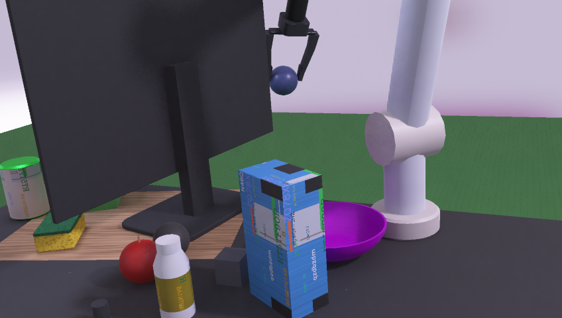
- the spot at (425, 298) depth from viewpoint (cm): 68.7
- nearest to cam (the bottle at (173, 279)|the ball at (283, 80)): bottle
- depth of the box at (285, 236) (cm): 62.5
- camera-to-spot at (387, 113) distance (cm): 81.1
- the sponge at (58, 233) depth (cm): 89.4
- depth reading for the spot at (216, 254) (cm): 84.6
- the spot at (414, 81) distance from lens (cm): 76.7
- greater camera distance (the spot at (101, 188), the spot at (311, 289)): spot at (101, 188)
